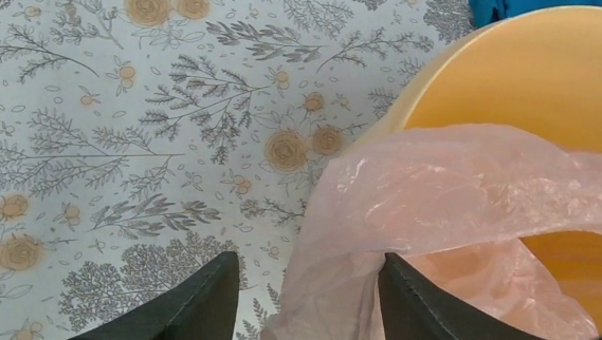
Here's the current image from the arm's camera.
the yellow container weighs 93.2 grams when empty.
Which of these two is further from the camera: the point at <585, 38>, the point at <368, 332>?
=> The point at <585, 38>.
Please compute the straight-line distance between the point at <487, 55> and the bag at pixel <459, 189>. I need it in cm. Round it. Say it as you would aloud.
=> Nine centimetres.
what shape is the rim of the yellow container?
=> round
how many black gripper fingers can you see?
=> two
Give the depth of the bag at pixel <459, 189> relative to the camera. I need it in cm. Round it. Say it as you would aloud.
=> Sixteen centimetres.
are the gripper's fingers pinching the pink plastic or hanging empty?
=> pinching the plastic
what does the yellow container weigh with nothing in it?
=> 93.2 grams
